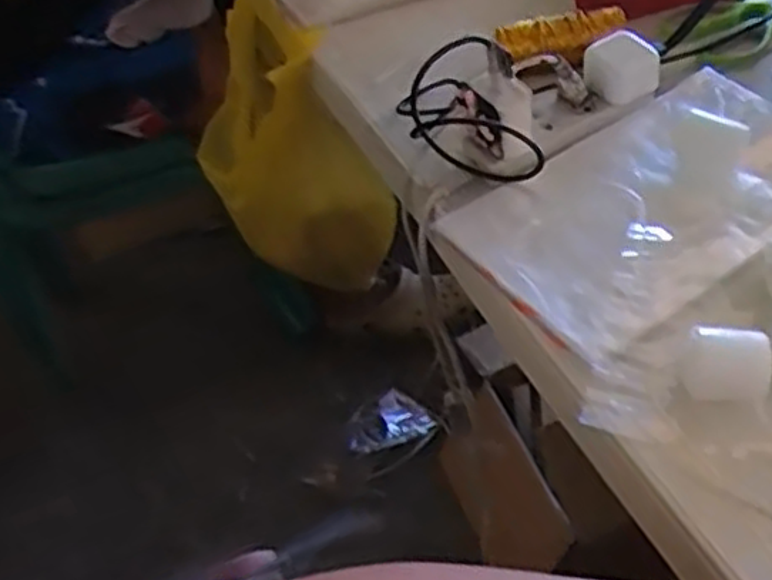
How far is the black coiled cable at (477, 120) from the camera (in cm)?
57.8
